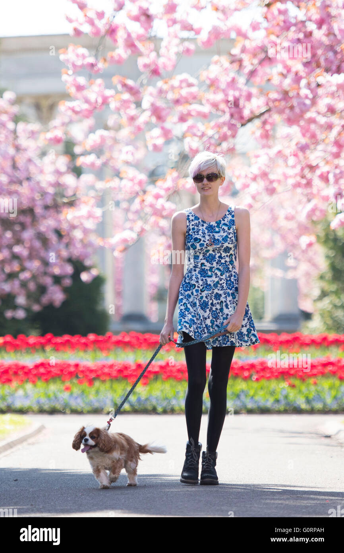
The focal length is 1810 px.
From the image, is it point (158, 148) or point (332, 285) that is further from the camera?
point (332, 285)

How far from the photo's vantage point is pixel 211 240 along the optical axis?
11.3 m

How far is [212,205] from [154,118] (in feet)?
37.9

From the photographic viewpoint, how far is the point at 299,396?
73.1 feet

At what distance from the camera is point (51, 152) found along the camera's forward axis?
37.0 meters

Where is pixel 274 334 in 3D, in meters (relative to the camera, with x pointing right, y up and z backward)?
(1.91, -1.09, -33.84)

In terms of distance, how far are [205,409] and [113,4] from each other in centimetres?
495

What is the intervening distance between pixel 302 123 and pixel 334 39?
9.02ft

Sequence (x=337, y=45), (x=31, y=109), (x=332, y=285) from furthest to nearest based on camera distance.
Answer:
(x=31, y=109) → (x=332, y=285) → (x=337, y=45)

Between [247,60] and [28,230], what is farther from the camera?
[28,230]

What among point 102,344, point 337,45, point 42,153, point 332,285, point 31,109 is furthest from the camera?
point 31,109

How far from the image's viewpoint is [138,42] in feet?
73.8

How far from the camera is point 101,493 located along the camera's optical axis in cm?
1100

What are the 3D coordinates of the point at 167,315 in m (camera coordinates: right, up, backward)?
(-0.03, -0.24, -11.30)

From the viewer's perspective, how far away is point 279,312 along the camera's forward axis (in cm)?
6378

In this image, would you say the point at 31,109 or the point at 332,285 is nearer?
the point at 332,285

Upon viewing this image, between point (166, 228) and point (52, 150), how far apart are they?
1925cm

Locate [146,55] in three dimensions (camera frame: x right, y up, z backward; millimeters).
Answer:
(-323, 2822, -23156)

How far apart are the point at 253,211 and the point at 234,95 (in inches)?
124

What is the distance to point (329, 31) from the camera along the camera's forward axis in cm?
1884

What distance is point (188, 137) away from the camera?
72.6ft

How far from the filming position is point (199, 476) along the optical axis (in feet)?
39.9
